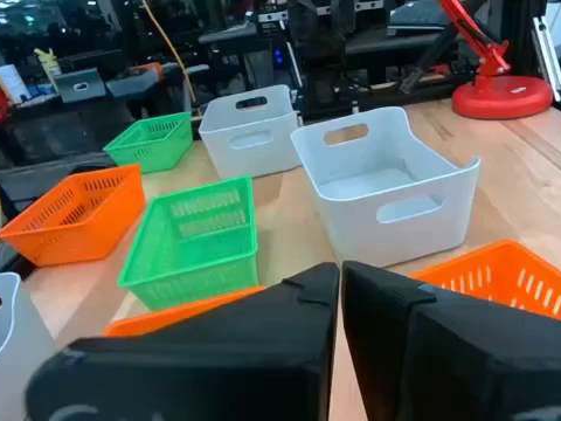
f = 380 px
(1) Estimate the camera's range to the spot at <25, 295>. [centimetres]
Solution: 30.4
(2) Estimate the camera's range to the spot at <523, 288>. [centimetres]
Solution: 25.6
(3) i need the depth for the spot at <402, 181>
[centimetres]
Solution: 48.5
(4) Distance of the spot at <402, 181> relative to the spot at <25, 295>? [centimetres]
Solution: 41.4
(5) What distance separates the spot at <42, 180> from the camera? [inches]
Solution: 125.2
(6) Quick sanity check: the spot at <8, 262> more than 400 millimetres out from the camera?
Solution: Yes
